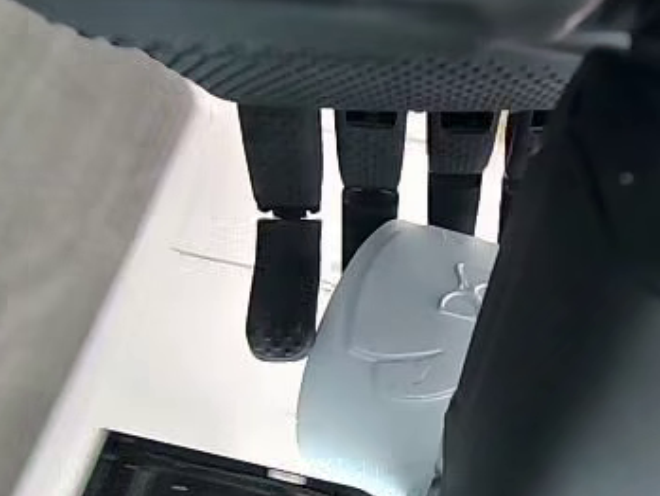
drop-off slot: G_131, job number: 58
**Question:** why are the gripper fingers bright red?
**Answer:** They aren't red, the gripper fingers are black.

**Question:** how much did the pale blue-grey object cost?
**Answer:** Can't tell from a photo.

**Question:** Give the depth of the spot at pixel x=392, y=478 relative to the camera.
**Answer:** approx. 11.3 cm

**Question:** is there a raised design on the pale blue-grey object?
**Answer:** Yes, it has raised lines on its surface.

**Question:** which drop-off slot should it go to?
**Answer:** G_131

